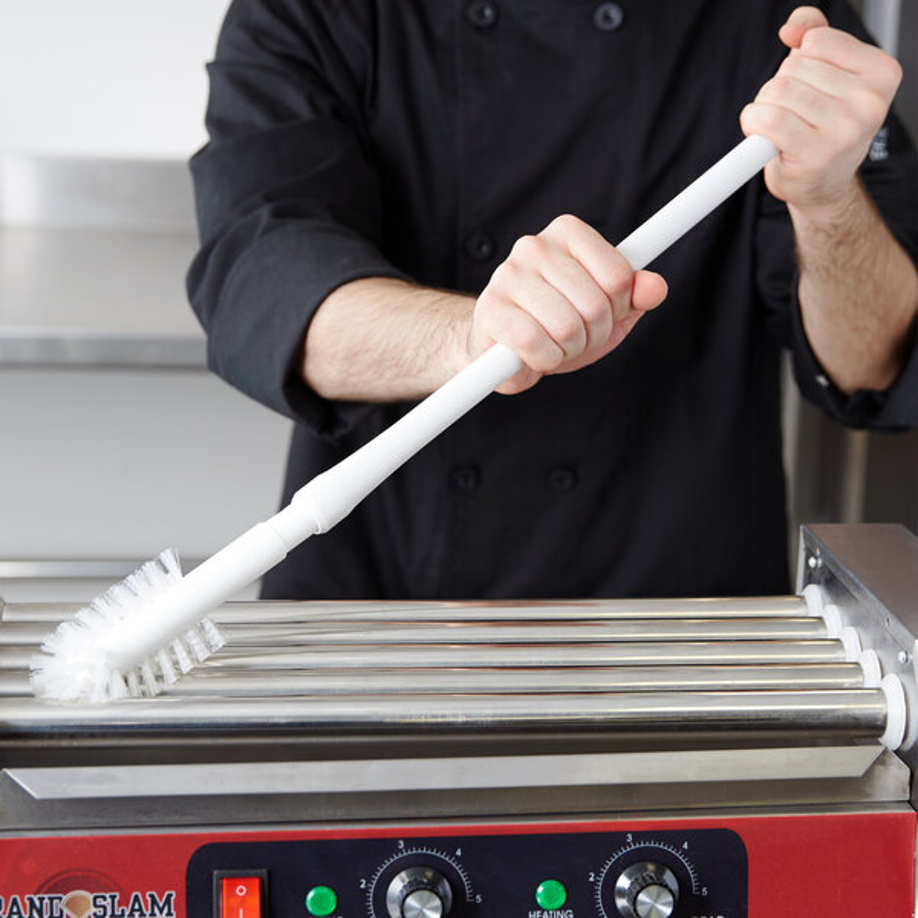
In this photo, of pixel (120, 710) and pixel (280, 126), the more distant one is pixel (280, 126).
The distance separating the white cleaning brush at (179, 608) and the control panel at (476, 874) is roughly 0.206 m.
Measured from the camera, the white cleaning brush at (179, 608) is 1.027 m away.
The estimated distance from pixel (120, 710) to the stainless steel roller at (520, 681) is 0.212 m.
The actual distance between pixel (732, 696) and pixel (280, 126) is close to 0.725 m.
